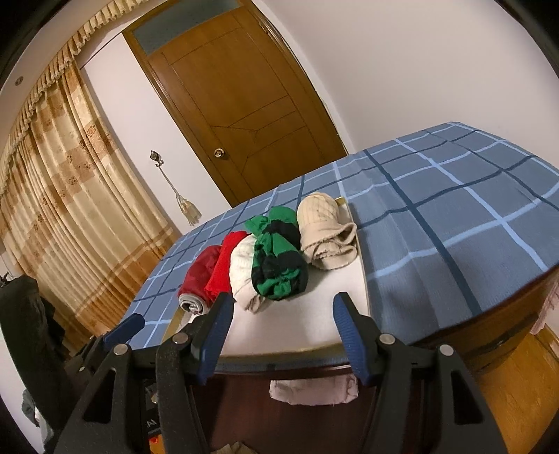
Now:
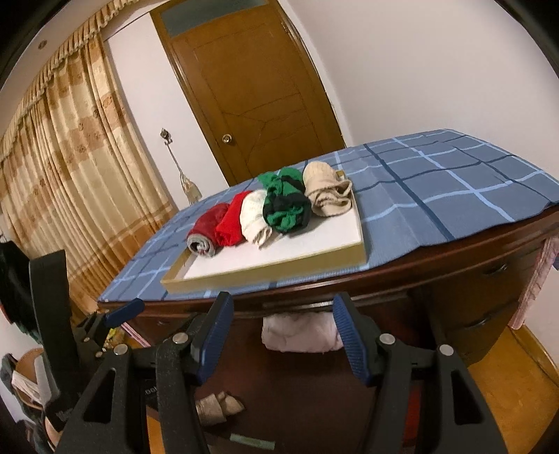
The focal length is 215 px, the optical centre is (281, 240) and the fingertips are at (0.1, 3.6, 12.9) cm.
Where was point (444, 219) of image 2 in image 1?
[470, 279]
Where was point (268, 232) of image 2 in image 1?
[261, 298]
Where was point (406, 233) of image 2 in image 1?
[425, 302]
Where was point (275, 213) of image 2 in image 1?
[265, 280]
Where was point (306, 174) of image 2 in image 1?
[300, 219]
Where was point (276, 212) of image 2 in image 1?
[266, 280]
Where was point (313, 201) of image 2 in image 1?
[310, 256]
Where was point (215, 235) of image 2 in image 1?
[206, 294]
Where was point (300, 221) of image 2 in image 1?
[297, 285]
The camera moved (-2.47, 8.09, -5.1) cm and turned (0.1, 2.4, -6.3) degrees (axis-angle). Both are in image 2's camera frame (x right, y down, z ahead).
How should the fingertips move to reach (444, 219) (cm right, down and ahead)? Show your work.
Match in image 1: (470, 279)
Lens distortion: too large to triangulate
Estimated depth ~ 20.4 cm
Right of the camera ~ 19.7 cm
Down from the camera ~ -2.5 cm
Offset = (right, down, depth) - fingertips = (19.7, -2.5, 20.4) - (0.1, 3.6, 12.9) = (19.6, -6.1, 7.5) cm
Between the fingers? no
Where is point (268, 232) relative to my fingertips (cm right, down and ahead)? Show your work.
Match in image 1: (261, 298)
Lens distortion: small
With the camera's turn undone = (261, 298) rotated by (-0.1, -2.4, 6.3) degrees = (246, 296)
Shift in y = 296 - 232 = 64 px
Pixels from centre = 296 - 240 = 56 px
Depth = (focal length * move down - pixels from centre * move ahead) / shift = (215 * 8.09 - 56 * (-5.1)) / 64 = (1739.35 - (-285.6)) / 64 = 2024.95 / 64 = 31.6 cm
Right of the camera = (x - centre x) * depth / focal length = (268 - 281) * 31.6 / 215 = -1.9 cm
Down from the camera = (y - centre y) * depth / focal length = (232 - 240) * 31.6 / 215 = -1.2 cm
Offset = (right, down, depth) - fingertips = (-1.9, -1.2, 31.6) - (0.1, 3.6, 12.9) = (-2.0, -4.8, 18.7) cm
Between the fingers? no
